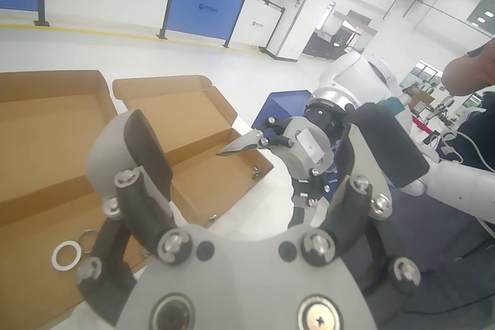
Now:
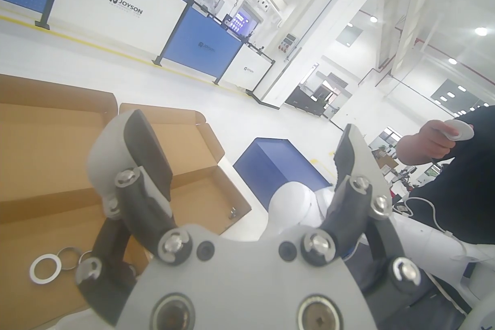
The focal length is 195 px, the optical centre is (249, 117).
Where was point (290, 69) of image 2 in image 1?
[303, 14]
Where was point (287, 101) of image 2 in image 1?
[304, 52]
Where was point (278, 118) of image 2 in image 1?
[296, 70]
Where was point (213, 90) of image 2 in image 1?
[224, 54]
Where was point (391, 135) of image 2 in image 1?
[424, 70]
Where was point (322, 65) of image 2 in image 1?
[339, 3]
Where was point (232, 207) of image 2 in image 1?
[253, 167]
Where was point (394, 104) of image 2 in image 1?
[426, 34]
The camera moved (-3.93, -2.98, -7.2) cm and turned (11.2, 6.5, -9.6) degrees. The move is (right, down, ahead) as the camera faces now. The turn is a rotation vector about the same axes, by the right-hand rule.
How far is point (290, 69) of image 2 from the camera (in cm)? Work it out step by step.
Match in image 1: (303, 14)
Lens distortion: small
Corrected for the turn = (303, 14) rotated by (-11.2, -6.5, 9.6) degrees = (289, 68)
Parallax in x = 289 - 290 = -1 px, too small to triangulate
Depth by eye: about 471.1 cm
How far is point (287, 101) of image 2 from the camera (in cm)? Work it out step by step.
Match in image 1: (304, 52)
Lens distortion: small
Corrected for the turn = (304, 52) rotated by (-11.2, -6.5, 9.6) degrees = (285, 101)
Parallax in x = 285 - 287 = -2 px, too small to triangulate
Depth by eye: about 630.4 cm
